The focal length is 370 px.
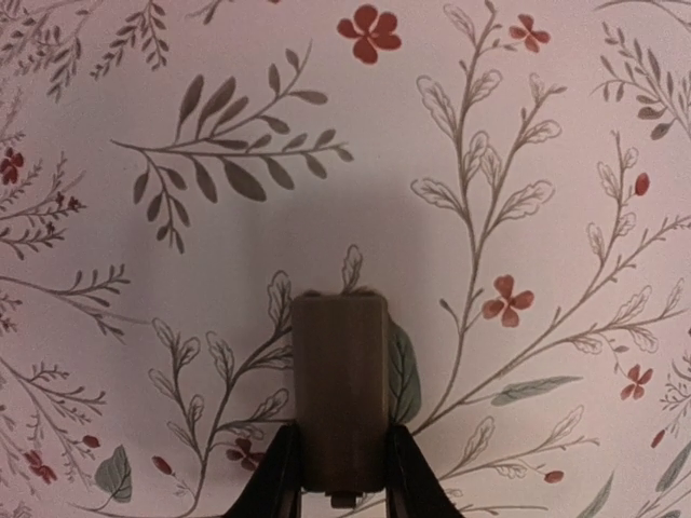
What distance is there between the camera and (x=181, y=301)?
93 millimetres

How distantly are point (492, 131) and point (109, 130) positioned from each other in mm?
107

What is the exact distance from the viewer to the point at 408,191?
8.8 centimetres

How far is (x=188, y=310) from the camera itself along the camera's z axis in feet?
0.31

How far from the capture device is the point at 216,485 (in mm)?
99

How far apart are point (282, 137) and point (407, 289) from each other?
49 mm

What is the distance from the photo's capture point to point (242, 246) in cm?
9.1

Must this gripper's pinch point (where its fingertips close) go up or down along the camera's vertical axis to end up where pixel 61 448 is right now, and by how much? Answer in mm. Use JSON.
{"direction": "down", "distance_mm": 25}

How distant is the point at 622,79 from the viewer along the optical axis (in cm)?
8.2

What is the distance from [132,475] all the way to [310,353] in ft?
0.29

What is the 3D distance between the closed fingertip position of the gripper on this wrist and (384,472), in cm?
1.4

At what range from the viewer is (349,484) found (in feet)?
0.28

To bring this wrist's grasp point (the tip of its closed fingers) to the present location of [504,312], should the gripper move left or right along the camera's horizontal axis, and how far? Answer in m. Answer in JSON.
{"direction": "right", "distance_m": 0.042}

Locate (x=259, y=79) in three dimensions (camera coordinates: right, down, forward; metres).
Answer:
(-0.021, -0.045, 0.087)

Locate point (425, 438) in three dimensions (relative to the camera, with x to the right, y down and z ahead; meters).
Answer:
(0.024, 0.053, 0.095)

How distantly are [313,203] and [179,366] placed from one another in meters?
0.06

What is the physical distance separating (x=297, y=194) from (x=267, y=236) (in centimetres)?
1.3

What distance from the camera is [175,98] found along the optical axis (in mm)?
88

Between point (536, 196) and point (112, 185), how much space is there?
4.61 inches

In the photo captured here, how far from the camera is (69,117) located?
0.293 feet

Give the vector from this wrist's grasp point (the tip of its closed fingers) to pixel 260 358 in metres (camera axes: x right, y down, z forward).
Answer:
(-0.022, -0.025, 0.001)

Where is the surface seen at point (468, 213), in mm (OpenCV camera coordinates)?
(31, -10, 88)
